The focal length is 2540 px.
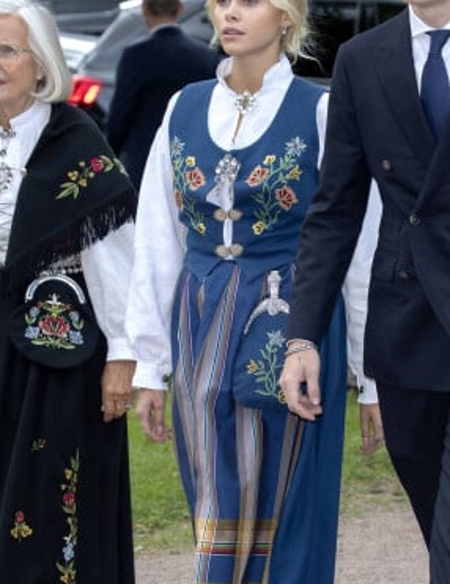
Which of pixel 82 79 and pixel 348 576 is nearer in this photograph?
pixel 348 576

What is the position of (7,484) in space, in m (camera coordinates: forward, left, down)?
(6.30, 0.54, 0.48)

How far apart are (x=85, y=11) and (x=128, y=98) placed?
13.3 meters

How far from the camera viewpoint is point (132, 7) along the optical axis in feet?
59.7

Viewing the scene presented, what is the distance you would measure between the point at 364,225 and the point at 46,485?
1175mm

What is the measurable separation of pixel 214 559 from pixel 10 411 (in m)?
0.88

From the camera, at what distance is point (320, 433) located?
227 inches

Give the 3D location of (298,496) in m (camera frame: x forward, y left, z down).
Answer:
(5.72, -0.17, 0.46)

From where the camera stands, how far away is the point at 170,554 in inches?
331

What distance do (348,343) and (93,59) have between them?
11.8m

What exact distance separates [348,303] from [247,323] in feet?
0.78

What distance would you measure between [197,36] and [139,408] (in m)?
11.4

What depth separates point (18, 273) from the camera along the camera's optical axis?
632 centimetres

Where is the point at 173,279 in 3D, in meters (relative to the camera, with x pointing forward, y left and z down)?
(5.93, 0.12, -0.03)

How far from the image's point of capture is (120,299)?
20.8 ft

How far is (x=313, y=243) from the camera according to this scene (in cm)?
548

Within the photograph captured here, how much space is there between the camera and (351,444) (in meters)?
10.3

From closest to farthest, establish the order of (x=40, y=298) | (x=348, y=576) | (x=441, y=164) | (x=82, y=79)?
(x=441, y=164), (x=40, y=298), (x=348, y=576), (x=82, y=79)

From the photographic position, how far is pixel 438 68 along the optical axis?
5333mm

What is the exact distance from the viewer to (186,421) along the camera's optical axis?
5.81 metres

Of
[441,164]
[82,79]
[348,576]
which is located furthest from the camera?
[82,79]

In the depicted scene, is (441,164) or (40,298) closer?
(441,164)
